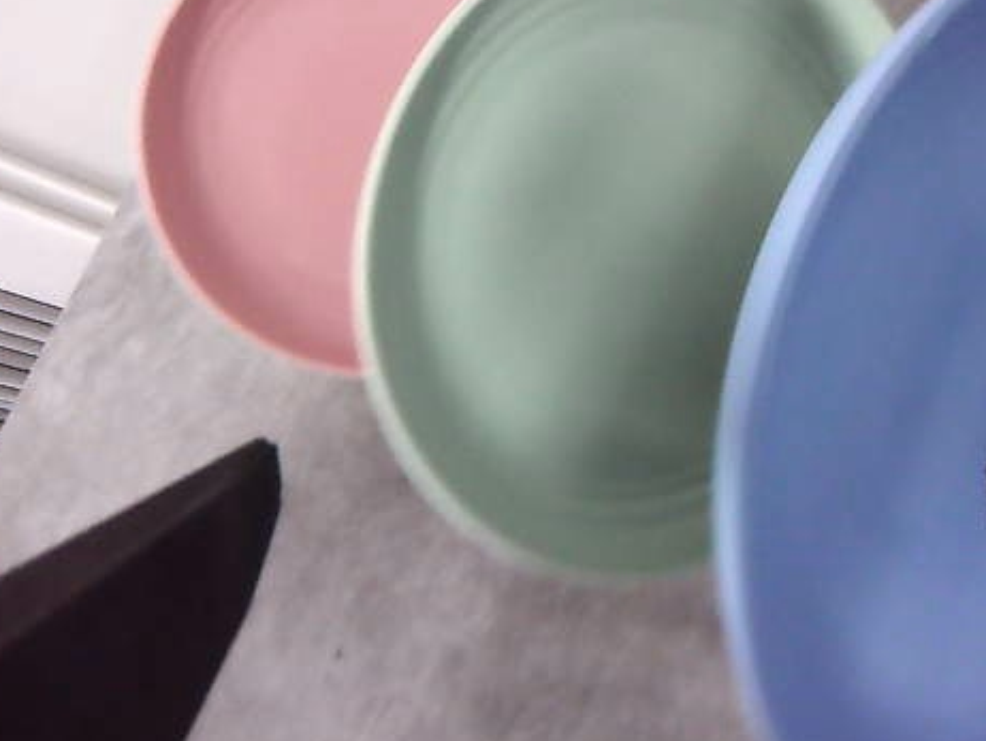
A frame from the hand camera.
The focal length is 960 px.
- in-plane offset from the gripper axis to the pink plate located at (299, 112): left: 14.1 centimeters; down: 2.6 centimeters
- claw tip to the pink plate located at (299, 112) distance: 32.7 centimeters
